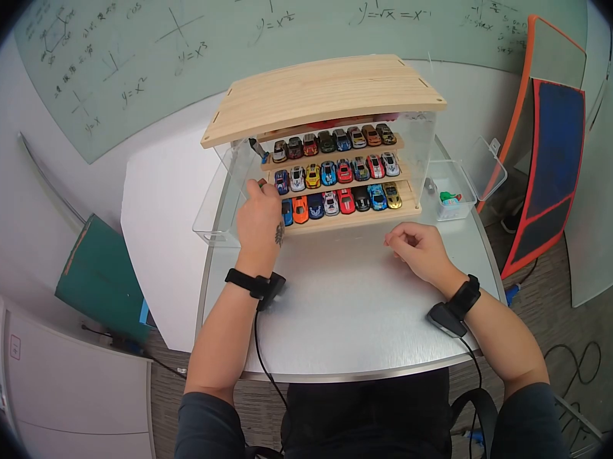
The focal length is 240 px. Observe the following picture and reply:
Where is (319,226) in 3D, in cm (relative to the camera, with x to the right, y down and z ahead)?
(2.4, -0.6, 45.4)

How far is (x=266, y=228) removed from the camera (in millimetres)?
346

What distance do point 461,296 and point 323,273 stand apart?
9.42 inches

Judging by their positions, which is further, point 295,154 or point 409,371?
point 295,154

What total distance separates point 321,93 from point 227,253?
376mm

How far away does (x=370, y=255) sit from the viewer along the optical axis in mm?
414

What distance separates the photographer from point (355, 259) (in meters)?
0.42

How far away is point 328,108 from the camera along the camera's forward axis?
25.1 centimetres

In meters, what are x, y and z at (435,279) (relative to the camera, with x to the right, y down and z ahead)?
(0.195, 0.076, 0.313)

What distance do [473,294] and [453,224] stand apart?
18.1cm

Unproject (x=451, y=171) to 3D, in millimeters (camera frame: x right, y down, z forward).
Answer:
(343, -140, 469)

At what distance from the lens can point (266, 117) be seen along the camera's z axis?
0.27 metres

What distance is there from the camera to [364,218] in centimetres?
43.9

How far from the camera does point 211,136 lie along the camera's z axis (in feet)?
0.91

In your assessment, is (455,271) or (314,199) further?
(314,199)

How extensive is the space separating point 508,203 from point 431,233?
3.940 ft

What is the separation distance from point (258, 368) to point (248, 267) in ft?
0.61

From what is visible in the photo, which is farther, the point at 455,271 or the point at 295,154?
the point at 295,154

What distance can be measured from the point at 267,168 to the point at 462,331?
18.21 inches

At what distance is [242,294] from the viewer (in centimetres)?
32.5

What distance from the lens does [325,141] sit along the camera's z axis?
0.44m
